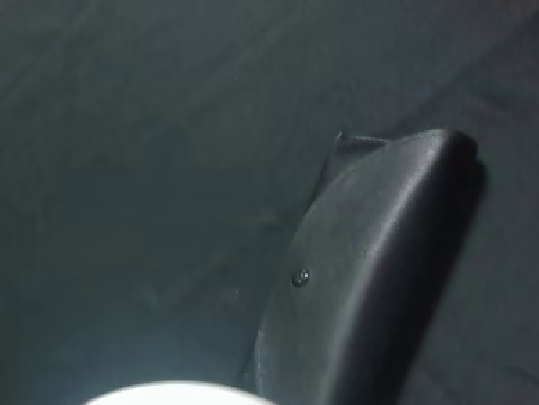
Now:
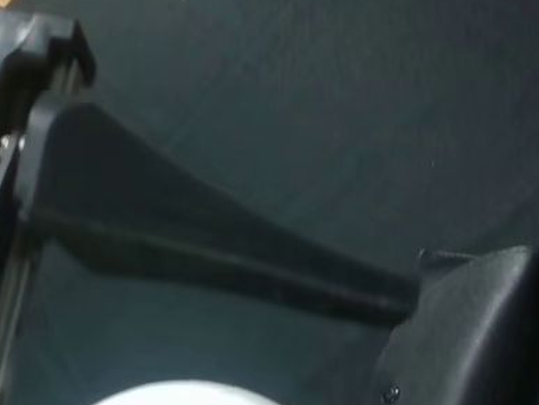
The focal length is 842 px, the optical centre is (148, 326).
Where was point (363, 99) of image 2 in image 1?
out of view
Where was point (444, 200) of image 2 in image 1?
[364, 81]
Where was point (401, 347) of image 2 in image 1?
[312, 231]
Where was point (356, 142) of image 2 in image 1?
[279, 16]
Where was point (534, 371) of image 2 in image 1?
[440, 257]
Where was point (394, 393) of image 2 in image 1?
[303, 277]
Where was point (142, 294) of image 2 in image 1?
[51, 174]
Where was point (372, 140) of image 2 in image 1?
[295, 16]
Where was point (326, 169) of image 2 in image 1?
[246, 45]
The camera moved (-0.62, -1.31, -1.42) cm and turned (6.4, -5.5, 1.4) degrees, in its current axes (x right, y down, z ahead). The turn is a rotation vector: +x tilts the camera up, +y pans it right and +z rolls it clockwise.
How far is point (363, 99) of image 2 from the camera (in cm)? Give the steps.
In image 1: out of view, so can't triangulate
Depth: about 49.3 cm
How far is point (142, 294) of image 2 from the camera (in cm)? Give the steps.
In image 1: (51, 174)
Lens distortion: small
Without the rotation = (51, 174) rotated by (-6.4, 5.5, -1.4) degrees = (131, 272)
Disparity in y = 272 - 294 = -22 px
Pixels from centre = 272 - 326 = -54 px
Depth = (focal length * move down - pixels from centre * move ahead) / disparity = (842 * (-1.31) - (-54) * (-1.42)) / (-22) = (-1103.02 - 76.68) / (-22) = -1179.7 / (-22) = 53.6 cm
